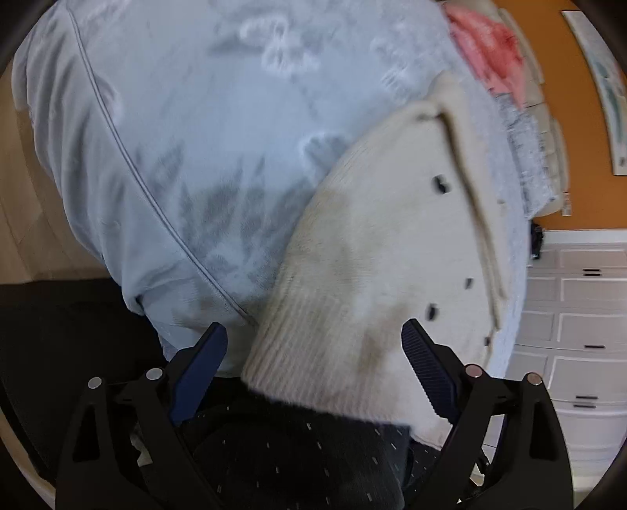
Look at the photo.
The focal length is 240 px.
which of the cream knit cardigan seen at (383, 250) and point (145, 97) does the camera see from farther away
If something is missing from the image, reply "null".
cream knit cardigan seen at (383, 250)

Give the pixel coordinates of a bed. If something is missing from the image, reply "null".
(204, 130)

How far back from the lens is point (290, 72) in cm? Digits only.
12.6

How far apart, point to point, are point (319, 245) and point (480, 423) in cm? Digits only.
11.0

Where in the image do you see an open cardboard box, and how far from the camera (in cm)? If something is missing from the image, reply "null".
null

